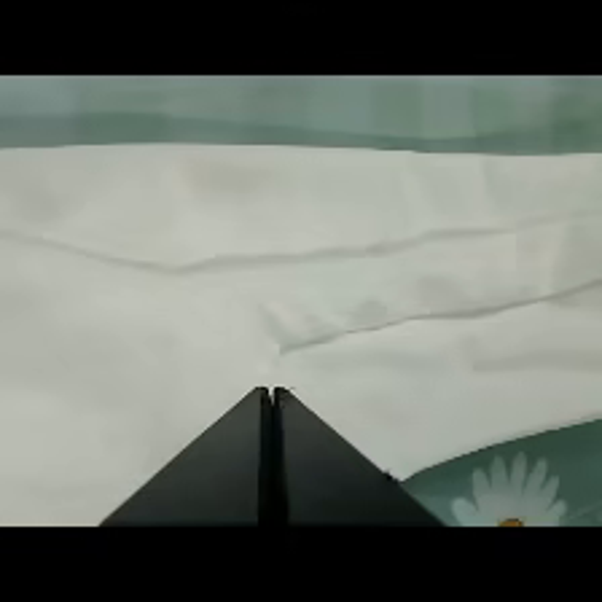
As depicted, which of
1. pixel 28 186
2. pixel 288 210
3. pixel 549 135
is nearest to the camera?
pixel 28 186

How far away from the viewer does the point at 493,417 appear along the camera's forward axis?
15.02 inches

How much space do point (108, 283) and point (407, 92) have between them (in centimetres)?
19.5

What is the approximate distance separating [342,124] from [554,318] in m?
0.20

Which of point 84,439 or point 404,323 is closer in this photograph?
point 84,439

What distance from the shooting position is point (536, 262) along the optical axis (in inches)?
15.85

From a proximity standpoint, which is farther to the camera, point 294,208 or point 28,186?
point 294,208

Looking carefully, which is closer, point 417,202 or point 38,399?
point 38,399

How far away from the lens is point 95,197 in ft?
0.86

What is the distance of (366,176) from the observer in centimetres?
33.4

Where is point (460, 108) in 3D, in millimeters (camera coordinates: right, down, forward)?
(104, -117, 371)

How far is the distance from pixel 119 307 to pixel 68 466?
66 millimetres

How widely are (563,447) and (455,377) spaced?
0.354 ft

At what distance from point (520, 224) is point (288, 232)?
0.17 m

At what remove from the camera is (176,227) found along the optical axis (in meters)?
0.28

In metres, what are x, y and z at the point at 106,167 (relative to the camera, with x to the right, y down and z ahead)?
(-0.071, -0.059, 0.264)

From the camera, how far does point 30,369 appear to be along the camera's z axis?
0.810 ft

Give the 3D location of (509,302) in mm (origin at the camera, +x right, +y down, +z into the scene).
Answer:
(138, -6, 390)

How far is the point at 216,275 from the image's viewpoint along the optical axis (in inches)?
11.36

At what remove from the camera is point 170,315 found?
277 millimetres

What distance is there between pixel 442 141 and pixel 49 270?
0.744ft

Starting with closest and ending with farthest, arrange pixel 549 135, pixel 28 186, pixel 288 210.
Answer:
pixel 28 186 → pixel 288 210 → pixel 549 135

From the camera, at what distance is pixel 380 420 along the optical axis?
0.34m
